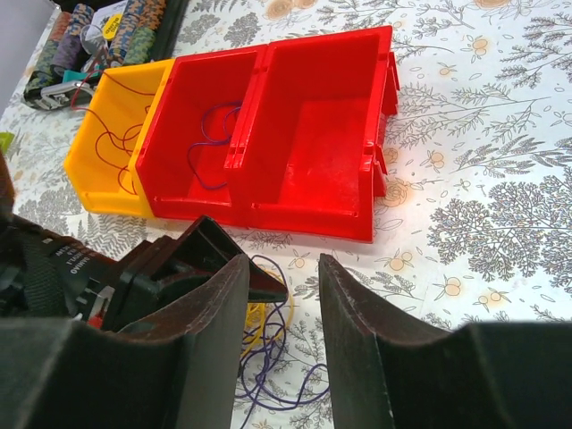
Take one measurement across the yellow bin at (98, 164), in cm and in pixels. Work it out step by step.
Actual size: about 18.0 cm
Edge pixels: (105, 212), (125, 67)
Size in pixels = sqrt((125 - 105)^2 + (212 - 67)^2) = 146 px
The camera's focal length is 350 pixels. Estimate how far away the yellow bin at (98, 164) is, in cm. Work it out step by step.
Distance = focal length * actual size / size in pixels = 350 * 18.0 / 146 = 43.2 cm
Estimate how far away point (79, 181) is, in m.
0.42
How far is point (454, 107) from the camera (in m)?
0.33
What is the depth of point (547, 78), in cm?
30.7
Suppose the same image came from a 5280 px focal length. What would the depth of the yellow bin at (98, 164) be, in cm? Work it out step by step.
Distance = focal length * actual size / size in pixels = 5280 * 18.0 / 146 = 651.0 cm
